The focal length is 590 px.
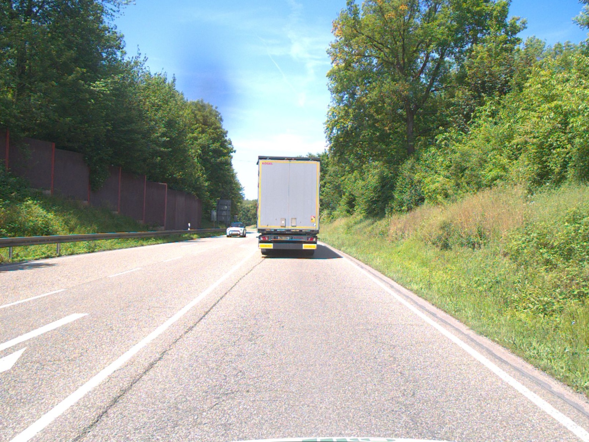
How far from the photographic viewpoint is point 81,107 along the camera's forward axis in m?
37.2

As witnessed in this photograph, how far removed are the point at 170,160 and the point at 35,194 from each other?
80.8ft

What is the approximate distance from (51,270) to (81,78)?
25.0m

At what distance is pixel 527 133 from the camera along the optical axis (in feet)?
62.6

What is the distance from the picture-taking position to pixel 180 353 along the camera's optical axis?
6.88 m

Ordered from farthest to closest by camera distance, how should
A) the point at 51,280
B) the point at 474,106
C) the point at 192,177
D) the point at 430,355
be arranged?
the point at 192,177
the point at 474,106
the point at 51,280
the point at 430,355

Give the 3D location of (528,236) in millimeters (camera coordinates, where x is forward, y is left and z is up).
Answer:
(13312, -5315, -338)

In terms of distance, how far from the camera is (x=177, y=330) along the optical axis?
8.24m

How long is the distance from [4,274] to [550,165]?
15.0 metres

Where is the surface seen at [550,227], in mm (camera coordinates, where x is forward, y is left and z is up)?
(12128, -5316, -124)

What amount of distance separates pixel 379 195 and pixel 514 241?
3364cm

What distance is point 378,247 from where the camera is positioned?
98.9 feet

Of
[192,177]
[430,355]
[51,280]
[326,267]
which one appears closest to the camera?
[430,355]

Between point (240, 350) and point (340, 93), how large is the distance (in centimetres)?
3628

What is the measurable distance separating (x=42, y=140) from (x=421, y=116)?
25.2 m

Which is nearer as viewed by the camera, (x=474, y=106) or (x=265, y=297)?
(x=265, y=297)

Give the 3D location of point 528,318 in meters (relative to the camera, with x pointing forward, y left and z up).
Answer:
(8.53, -3.40, -1.35)

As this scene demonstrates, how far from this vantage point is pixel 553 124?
16.6 m

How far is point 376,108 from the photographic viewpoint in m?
43.3

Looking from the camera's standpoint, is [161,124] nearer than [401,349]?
No

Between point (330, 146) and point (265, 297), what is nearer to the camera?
point (265, 297)

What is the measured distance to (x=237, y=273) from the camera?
17.4m

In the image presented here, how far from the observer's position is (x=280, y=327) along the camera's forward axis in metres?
8.61
